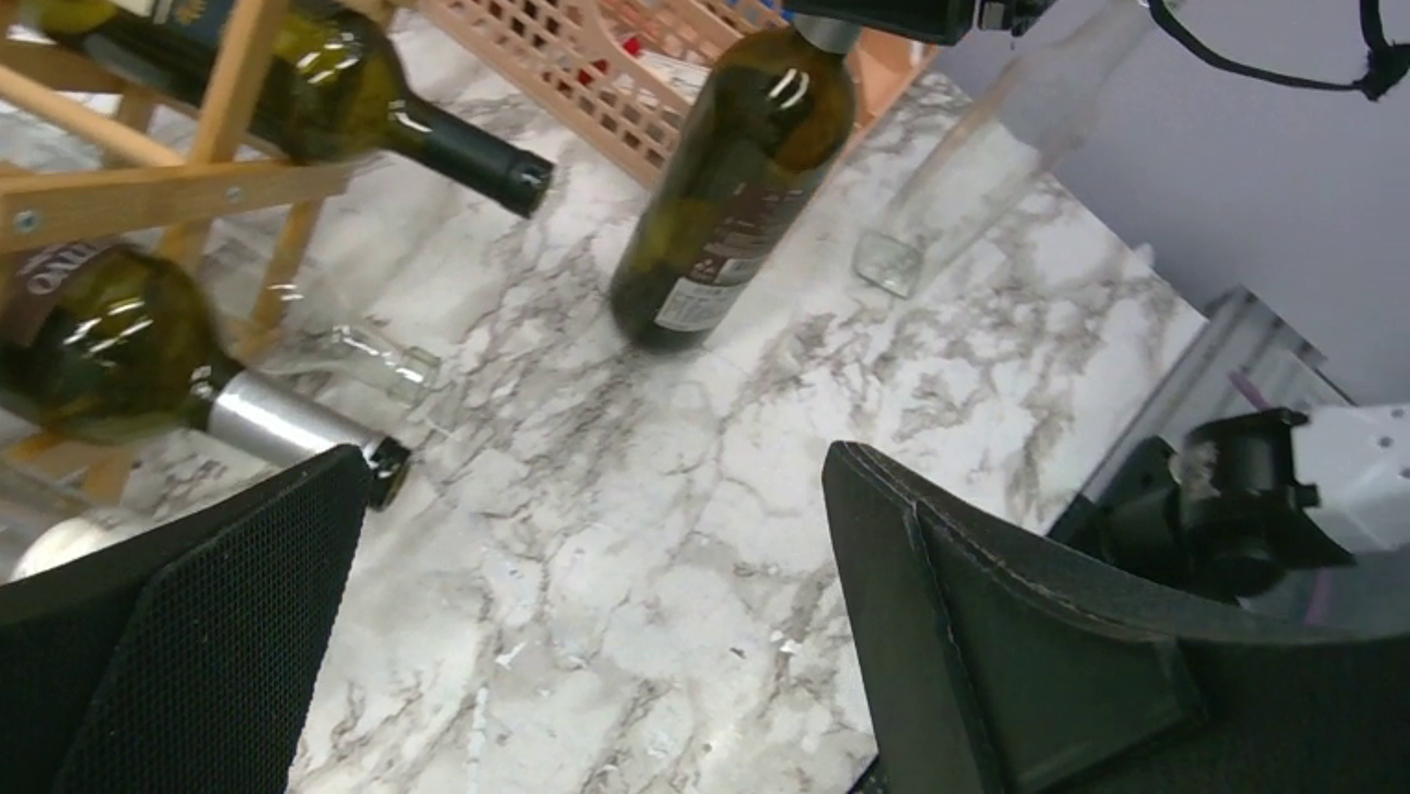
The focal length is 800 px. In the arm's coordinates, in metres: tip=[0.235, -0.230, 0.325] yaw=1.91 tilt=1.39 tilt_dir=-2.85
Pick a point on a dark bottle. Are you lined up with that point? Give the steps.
Dark bottle: at (115, 367)
Where the gripper would land, going straight down: (465, 681)
Error right in the picture ≈ -0.139 m
Error up in the picture ≈ 0.075 m
Picture right, in the arm's axes = (cos(yaw), sin(yaw)) = (cos(1.91), sin(1.91)) = (-0.333, 0.943)
Picture up, in the arm's axes = (-sin(yaw), cos(yaw)) = (-0.943, -0.333)
Move = error right · picture right + error up · picture up = -0.139 · (-0.333, 0.943) + 0.075 · (-0.943, -0.333) = (-0.024, -0.156) m
Goal = tip + move = (0.235, -0.230) + (-0.024, -0.156) = (0.211, -0.386) m
Distance to move = √((-0.024)² + (-0.156)²) = 0.158 m
Lined up (within 0.02 m)? 0.158 ≥ 0.02, so no
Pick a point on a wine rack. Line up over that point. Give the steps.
Wine rack: at (12, 210)
Where the gripper would land, going straight down: (465, 681)
Error right in the picture ≈ -0.151 m
Error up in the picture ≈ 0.091 m
Picture right, in the arm's axes = (cos(yaw), sin(yaw)) = (cos(1.91), sin(1.91)) = (-0.333, 0.943)
Picture up, in the arm's axes = (-sin(yaw), cos(yaw)) = (-0.943, -0.333)
Move = error right · picture right + error up · picture up = -0.151 · (-0.333, 0.943) + 0.091 · (-0.943, -0.333) = (-0.036, -0.173) m
Goal = tip + move = (0.235, -0.230) + (-0.036, -0.173) = (0.199, -0.403) m
Distance to move = √((-0.036)² + (-0.173)²) = 0.177 m
Lined up before moving (within 0.02 m)? 0.177 ≥ 0.02, so no
